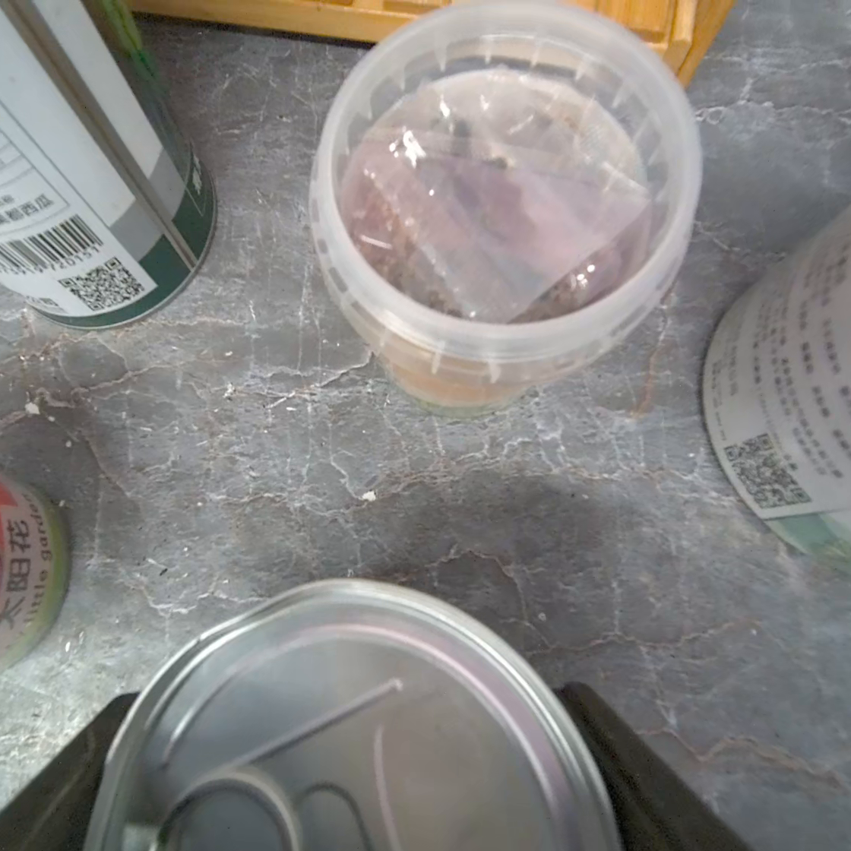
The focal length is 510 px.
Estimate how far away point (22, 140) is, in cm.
10.2
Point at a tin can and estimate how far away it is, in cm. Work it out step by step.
Position in the image: (348, 757)
Endpoints: (112, 745), (585, 745)
Span in the image = 585 - 112 = 473 px
Physical span ≈ 7.0 cm
Depth = focal length × physical span / span in the image = 510 × 7.0 / 473 = 7.5 cm
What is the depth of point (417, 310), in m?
0.087
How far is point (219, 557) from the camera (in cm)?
14.7
